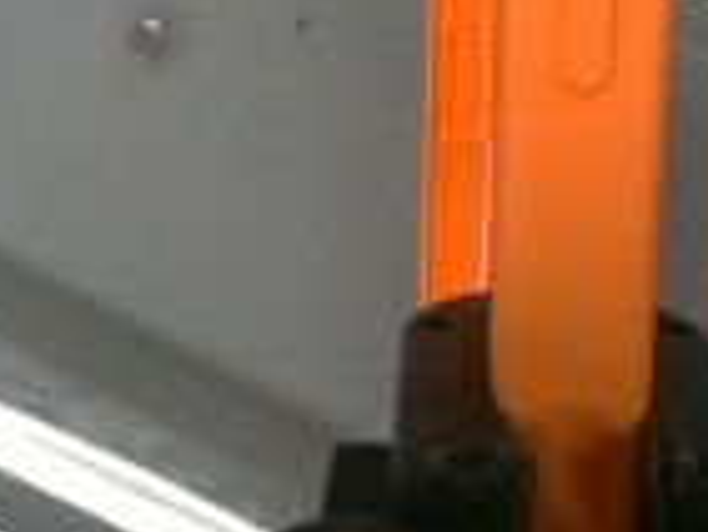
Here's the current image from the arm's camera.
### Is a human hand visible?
No, there is no human hand in view.

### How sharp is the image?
Blurry and low resolution

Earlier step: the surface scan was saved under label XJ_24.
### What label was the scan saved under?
The scan was saved under label XJ_24.

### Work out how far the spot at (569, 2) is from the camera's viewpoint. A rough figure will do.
0.07 m

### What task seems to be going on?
The gripper seems to be positioned over a mostly bare grey surface, but the exact task isn't clear.

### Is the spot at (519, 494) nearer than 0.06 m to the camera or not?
No

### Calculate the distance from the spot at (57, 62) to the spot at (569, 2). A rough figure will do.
0.12 m

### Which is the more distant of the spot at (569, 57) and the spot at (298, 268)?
The spot at (298, 268)

